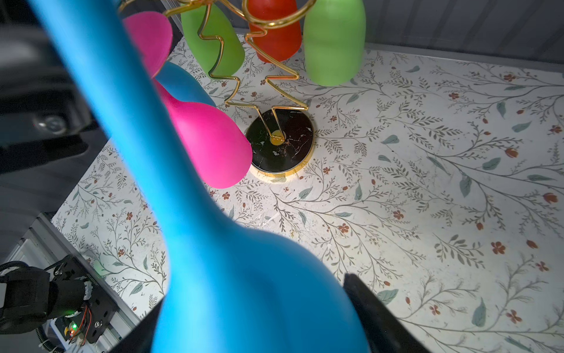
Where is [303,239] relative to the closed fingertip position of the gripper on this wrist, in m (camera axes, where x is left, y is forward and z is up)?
(-0.059, 0.263, -0.064)

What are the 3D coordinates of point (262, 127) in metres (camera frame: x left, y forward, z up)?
(0.020, 0.442, 0.093)

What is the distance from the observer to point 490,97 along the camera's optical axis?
358 mm

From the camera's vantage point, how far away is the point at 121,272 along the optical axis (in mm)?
429

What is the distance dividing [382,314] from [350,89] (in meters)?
0.459

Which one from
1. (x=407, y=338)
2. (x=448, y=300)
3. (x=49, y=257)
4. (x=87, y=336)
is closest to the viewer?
(x=407, y=338)

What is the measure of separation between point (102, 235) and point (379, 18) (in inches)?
31.70

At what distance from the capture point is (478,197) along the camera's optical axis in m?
0.311

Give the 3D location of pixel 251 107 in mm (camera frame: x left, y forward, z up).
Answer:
(51, 496, 151)

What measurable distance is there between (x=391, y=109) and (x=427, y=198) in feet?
0.577

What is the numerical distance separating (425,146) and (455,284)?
8.26 inches

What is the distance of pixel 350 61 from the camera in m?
0.255

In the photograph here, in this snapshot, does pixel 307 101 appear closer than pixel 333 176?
No

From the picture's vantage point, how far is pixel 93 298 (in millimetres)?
417

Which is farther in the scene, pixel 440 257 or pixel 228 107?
pixel 228 107

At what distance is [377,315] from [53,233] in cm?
77.9

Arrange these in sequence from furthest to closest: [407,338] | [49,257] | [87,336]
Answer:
[49,257] > [87,336] > [407,338]

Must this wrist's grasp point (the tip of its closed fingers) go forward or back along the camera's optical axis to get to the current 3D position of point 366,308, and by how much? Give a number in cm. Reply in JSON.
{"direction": "back", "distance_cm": 2.9}

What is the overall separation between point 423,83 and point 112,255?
0.756m

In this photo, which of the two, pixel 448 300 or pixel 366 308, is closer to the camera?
pixel 366 308

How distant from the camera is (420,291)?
0.289m

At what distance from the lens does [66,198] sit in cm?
55.7

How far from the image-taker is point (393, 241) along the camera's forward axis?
0.320 meters

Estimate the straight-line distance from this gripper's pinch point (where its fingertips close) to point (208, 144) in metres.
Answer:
0.157

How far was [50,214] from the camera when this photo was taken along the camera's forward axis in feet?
1.893

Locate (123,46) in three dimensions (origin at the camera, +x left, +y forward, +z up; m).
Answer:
(0.027, 0.036, 0.022)

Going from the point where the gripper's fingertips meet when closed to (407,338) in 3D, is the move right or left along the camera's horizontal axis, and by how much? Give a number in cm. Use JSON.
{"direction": "right", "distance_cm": 3.8}
